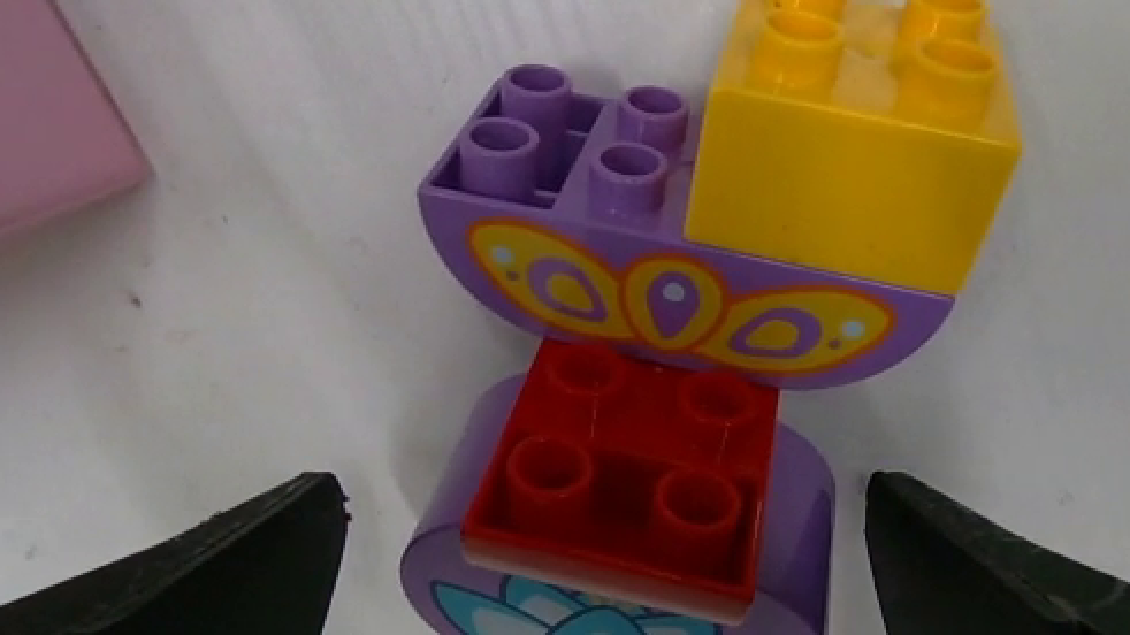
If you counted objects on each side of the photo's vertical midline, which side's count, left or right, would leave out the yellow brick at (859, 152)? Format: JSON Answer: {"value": "left"}
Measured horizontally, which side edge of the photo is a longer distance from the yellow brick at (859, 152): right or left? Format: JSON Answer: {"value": "left"}
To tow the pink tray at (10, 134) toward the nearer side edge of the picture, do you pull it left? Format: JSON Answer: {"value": "yes"}
